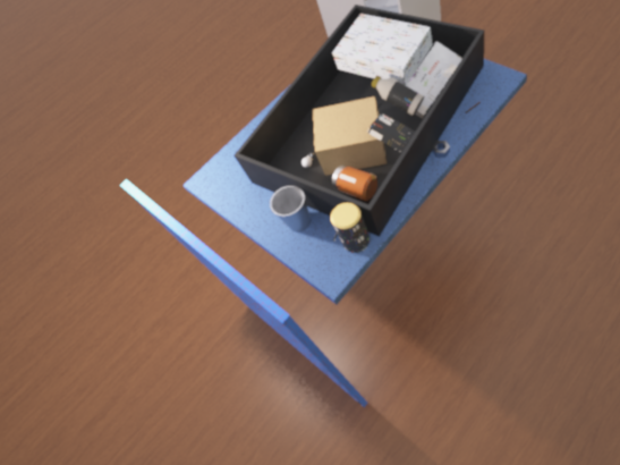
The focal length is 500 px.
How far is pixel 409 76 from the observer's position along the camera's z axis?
1258mm

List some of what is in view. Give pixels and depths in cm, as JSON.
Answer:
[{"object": "bottle", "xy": [398, 94], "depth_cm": 121.0}, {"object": "box", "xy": [391, 132], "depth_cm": 113.7}]

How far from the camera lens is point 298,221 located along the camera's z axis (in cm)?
118.0

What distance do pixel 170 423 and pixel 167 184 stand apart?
1103 mm

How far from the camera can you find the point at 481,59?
50.84 inches

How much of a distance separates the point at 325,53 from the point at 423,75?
297mm

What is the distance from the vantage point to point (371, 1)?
2410mm

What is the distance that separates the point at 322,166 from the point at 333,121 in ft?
0.376

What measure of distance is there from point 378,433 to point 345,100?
1.051 meters

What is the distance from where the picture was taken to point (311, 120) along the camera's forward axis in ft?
4.604

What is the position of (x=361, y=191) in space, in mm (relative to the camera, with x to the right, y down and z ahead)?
(121, -99, 1158)

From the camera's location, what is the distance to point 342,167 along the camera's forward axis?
47.41 inches

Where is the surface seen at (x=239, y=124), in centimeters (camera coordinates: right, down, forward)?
(-34.5, -54.4, 250.4)

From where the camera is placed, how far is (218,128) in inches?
99.62

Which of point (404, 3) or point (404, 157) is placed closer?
point (404, 157)

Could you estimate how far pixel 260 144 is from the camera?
4.278 ft

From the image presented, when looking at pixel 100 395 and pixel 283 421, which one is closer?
pixel 283 421

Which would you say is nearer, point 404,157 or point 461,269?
point 404,157
